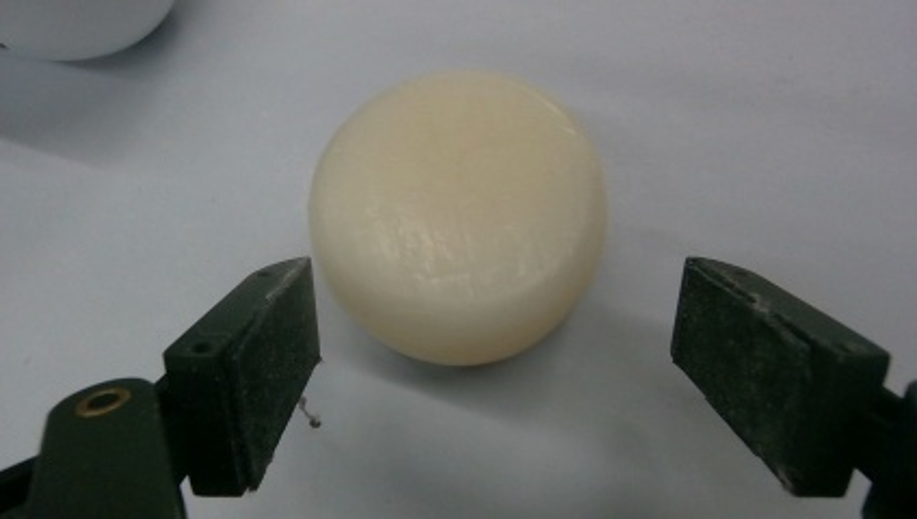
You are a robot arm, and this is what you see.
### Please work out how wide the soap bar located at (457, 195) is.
I'd put it at 6.0 centimeters.

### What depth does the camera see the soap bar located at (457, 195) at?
I'd estimate 9.1 centimeters.

